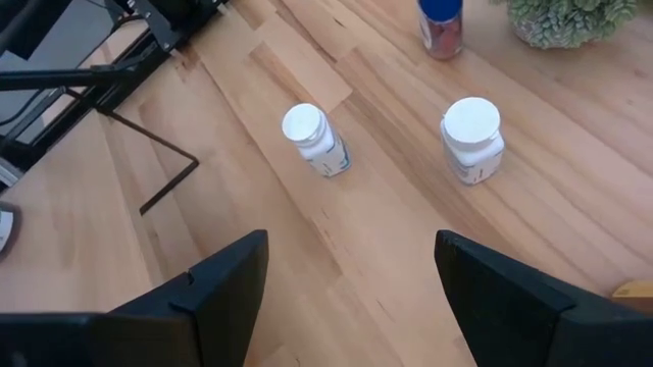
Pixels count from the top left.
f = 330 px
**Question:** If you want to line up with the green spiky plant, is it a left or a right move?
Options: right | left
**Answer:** right

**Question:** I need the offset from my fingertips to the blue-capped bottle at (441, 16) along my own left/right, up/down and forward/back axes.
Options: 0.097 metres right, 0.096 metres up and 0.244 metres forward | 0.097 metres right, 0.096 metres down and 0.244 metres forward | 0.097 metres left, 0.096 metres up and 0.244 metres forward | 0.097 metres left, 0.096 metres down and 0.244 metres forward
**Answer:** 0.097 metres right, 0.096 metres up and 0.244 metres forward

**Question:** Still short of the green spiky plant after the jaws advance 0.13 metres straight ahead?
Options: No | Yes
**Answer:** Yes

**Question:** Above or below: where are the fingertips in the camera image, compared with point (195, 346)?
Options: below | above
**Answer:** above

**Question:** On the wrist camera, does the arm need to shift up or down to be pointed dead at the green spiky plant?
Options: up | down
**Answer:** up

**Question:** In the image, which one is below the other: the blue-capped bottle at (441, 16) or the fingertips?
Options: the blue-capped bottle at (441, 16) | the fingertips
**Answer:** the fingertips

